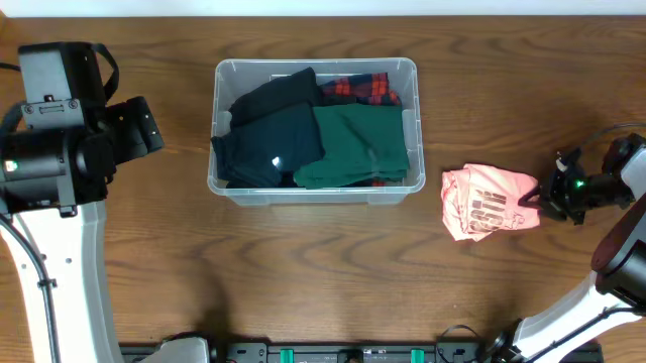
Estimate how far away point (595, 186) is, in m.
0.759
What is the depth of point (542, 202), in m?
0.821
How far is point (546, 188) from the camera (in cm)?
80.9
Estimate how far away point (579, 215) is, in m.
0.830
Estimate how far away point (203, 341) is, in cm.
68.3
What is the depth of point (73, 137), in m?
0.361
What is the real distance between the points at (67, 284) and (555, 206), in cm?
76.2
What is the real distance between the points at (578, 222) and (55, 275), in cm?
81.4
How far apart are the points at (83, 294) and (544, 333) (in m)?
0.566
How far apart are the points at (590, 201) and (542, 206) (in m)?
0.078
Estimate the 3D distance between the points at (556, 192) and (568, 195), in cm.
2.0
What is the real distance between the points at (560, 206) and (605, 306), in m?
0.300
